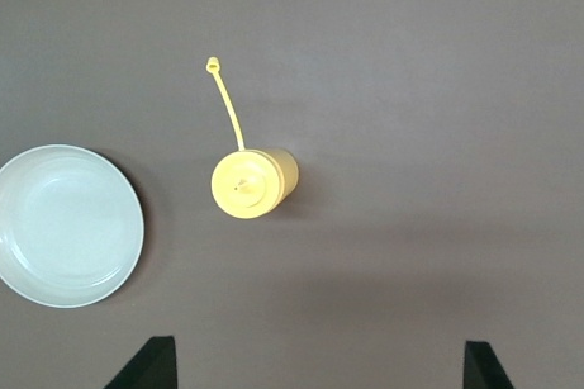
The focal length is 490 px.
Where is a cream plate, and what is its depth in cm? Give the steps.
Position in the image: (62, 228)
Edge pixels: (3, 167), (119, 284)
Apparent span = √((119 − 3)² + (284 − 167)²) = 165 px
True span ≈ 19.6 cm
Distance from the camera = focal length × true span / apparent span = 490 × 19.6 / 165 = 58.2 cm
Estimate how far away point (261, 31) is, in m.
0.591
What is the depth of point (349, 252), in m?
0.607
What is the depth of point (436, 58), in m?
0.591
